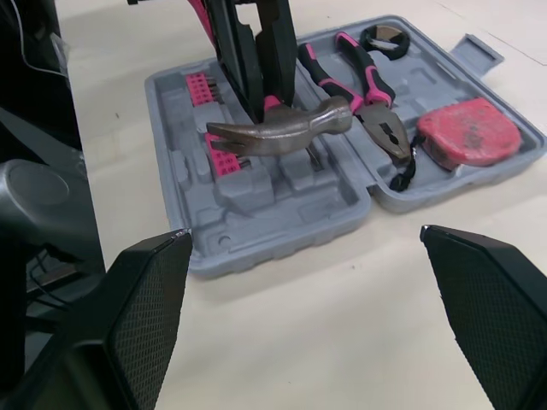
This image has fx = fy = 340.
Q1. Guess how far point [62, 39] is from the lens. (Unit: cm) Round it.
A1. 39 centimetres

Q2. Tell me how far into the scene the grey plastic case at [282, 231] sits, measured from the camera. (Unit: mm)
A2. 197 millimetres

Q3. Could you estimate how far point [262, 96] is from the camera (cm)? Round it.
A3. 18 centimetres

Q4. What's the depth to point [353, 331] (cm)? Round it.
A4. 17 centimetres

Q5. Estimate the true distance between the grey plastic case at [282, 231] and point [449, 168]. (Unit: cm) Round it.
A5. 12 centimetres

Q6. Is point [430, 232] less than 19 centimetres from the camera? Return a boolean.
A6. true

